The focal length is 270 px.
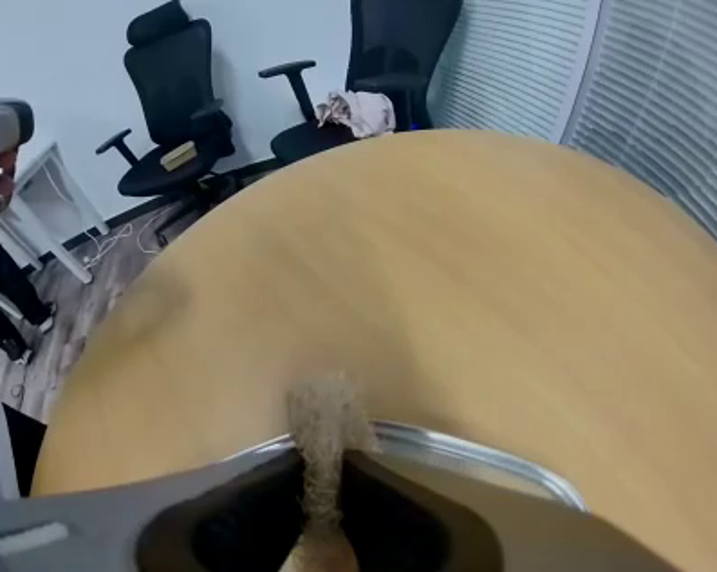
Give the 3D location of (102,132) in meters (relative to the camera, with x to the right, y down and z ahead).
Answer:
(-1.428, -0.939, 1.089)

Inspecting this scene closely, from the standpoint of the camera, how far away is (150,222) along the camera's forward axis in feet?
4.889

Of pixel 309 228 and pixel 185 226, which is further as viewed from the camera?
pixel 185 226

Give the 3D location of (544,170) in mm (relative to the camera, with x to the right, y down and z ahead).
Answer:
(252, -160, 330)

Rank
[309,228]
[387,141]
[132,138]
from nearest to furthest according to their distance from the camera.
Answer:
[309,228] < [387,141] < [132,138]

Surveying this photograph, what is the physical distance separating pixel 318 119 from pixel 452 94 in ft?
1.843

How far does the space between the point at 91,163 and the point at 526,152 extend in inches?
82.64

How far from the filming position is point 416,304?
19.2 centimetres

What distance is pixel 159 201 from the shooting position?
1553mm

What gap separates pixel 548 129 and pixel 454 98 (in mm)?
468

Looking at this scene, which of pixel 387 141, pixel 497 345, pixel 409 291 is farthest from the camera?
pixel 387 141

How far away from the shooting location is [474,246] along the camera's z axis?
23.0 centimetres

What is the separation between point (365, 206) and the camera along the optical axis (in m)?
0.264

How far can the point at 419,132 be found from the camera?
38.4 cm

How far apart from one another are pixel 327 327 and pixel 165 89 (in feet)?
5.305

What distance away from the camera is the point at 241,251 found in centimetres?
22.8

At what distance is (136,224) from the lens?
1497 mm

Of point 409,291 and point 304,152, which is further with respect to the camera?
point 304,152

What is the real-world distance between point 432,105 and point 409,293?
124.9cm

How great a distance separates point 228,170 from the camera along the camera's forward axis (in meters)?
1.626

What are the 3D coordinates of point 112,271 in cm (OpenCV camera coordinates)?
(-142.9, -12.2, 124.8)

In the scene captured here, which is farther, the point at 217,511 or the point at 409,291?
the point at 409,291

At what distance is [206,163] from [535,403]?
1.302 metres
